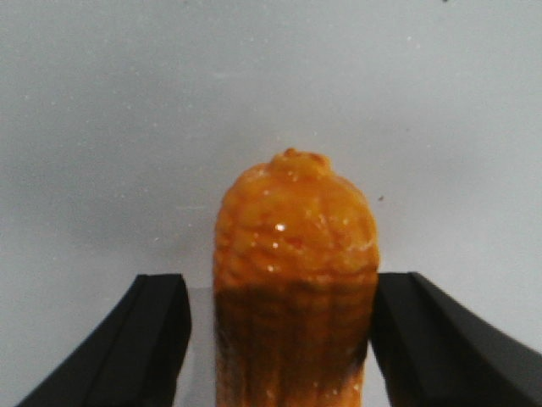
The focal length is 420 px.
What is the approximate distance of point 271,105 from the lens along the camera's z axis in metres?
0.133

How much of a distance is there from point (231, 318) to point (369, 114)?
7.6cm

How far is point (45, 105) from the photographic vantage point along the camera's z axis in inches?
5.23

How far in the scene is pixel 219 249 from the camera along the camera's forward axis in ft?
0.333

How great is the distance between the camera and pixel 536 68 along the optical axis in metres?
0.131

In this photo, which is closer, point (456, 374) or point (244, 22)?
point (456, 374)

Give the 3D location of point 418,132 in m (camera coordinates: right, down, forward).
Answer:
(0.048, -0.020, 0.135)

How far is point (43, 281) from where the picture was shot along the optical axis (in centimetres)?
14.5

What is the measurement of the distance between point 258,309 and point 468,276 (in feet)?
0.285

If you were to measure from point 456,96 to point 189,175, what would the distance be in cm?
8.9

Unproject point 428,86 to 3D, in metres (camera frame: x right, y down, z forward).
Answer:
(0.050, -0.034, 0.132)

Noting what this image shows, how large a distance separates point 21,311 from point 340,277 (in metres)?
0.118

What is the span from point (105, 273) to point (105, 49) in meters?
0.074

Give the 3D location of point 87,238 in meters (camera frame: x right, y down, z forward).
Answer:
(-0.061, 0.015, 0.142)

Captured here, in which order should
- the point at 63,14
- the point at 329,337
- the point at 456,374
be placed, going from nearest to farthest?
1. the point at 456,374
2. the point at 329,337
3. the point at 63,14

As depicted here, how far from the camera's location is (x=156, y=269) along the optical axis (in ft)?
0.474

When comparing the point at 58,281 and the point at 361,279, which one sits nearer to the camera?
the point at 361,279

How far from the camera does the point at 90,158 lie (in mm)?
136

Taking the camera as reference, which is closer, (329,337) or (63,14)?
(329,337)

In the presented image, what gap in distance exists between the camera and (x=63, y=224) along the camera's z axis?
0.463 ft

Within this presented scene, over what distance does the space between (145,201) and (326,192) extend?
0.069 m

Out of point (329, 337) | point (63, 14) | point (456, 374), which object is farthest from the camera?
point (63, 14)

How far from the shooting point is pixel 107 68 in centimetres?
13.1
